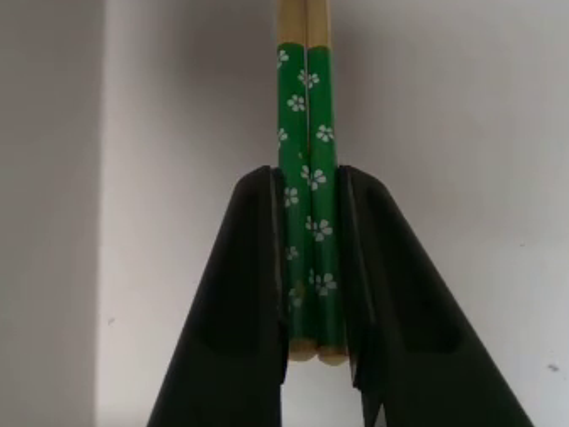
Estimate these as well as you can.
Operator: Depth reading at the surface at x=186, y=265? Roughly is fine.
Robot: Around 0.25 metres
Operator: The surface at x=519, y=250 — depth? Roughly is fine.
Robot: Around 0.25 metres
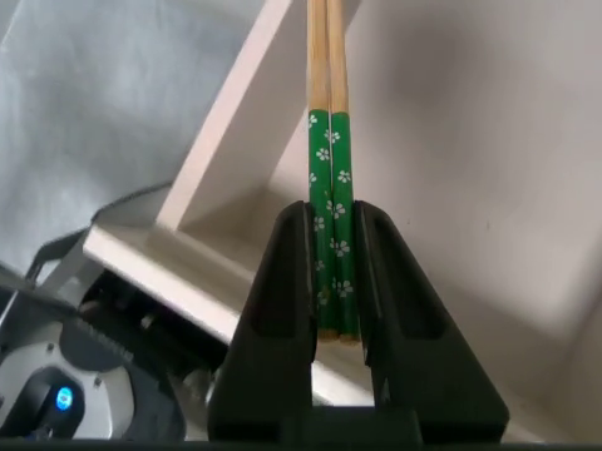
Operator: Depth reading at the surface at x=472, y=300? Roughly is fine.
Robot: Around 0.40 metres
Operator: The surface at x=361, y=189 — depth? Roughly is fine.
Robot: Around 0.42 metres
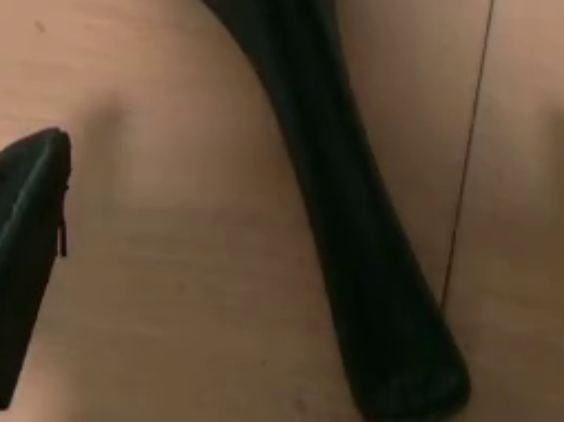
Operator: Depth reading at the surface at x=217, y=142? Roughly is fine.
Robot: Around 0.17 metres
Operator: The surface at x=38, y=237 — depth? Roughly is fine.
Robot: Around 0.11 metres
